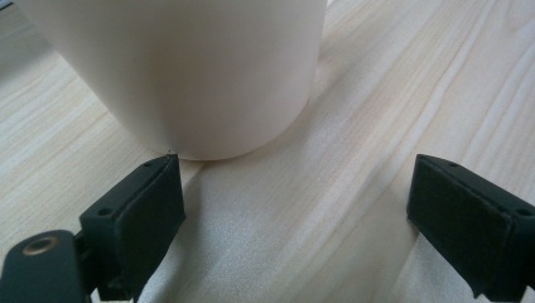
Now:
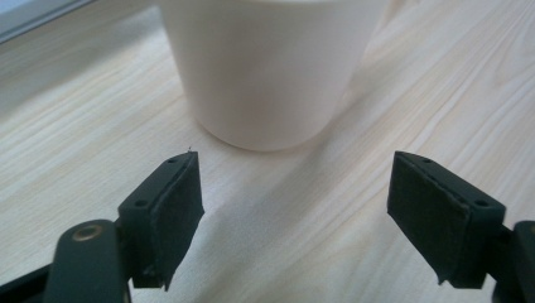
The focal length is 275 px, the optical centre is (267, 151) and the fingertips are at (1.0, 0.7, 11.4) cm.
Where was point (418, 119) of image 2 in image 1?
[420, 87]
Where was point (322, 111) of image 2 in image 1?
[292, 98]
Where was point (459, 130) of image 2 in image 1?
[476, 93]
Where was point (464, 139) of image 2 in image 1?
[485, 103]
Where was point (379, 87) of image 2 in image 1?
[365, 56]
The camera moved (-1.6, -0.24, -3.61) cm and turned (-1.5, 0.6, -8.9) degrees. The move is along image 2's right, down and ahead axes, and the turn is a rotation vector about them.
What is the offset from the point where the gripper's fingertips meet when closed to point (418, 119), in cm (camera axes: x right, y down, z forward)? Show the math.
Same point in image 1: (420, 87)
Lens distortion: small
With the camera's turn undone = (420, 87) rotated by (1.5, -0.6, 8.9) degrees = (426, 104)
Shift in y = 104 - 119 = -15 px
Pixels from centre = 104 - 151 = -47 px
Depth = (focal length * move down - pixels from centre * move ahead) / shift = (275 * (-0.24) - (-47) * (-3.61)) / (-15) = (-66 - 169.67) / (-15) = -235.67 / (-15) = 15.7 cm
Right of the camera = (x - centre x) * depth / focal length = (418 - 267) * 15.7 / 275 = 8.6 cm
Down from the camera = (y - centre y) * depth / focal length = (119 - 151) * 15.7 / 275 = -1.8 cm
From the fingertips = (right, down, depth) - fingertips = (8.6, -1.8, 15.7) - (1.0, 0.7, 11.4) = (7.6, -2.5, 4.3) cm
Between the fingers? no
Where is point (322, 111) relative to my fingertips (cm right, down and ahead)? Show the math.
Same point in image 1: (292, 98)
Lens distortion: small
With the camera's turn undone = (292, 98) rotated by (1.5, -0.6, 8.9) degrees = (298, 95)
Shift in x = 298 - 322 = -24 px
Pixels from centre = 298 - 267 = 31 px
Depth = (focal length * move right - pixels from centre * move ahead) / shift = (275 * (-1.6) - 31 * (-3.61)) / (-24) = (-440 - (-111.91)) / (-24) = -328.09 / (-24) = 13.7 cm
Right of the camera = (x - centre x) * depth / focal length = (322 - 267) * 13.7 / 275 = 2.7 cm
Down from the camera = (y - centre y) * depth / focal length = (111 - 151) * 13.7 / 275 = -2.0 cm
From the fingertips = (right, down, depth) - fingertips = (2.7, -2.0, 13.7) - (1.0, 0.7, 11.4) = (1.7, -2.7, 2.3) cm
Between the fingers? no
